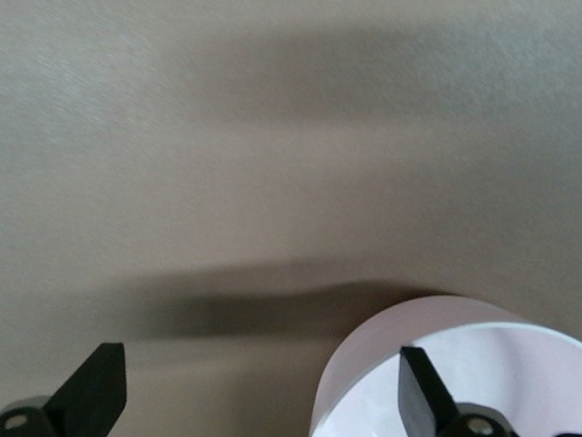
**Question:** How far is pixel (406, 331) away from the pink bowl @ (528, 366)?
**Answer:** 7 cm

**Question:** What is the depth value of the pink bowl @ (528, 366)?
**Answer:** 20 cm

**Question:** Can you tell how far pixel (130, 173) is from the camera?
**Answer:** 17 cm

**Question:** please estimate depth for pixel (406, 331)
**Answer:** 16 cm

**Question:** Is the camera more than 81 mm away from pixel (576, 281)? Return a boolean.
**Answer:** True

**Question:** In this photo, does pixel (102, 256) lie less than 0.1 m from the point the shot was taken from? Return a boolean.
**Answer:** False

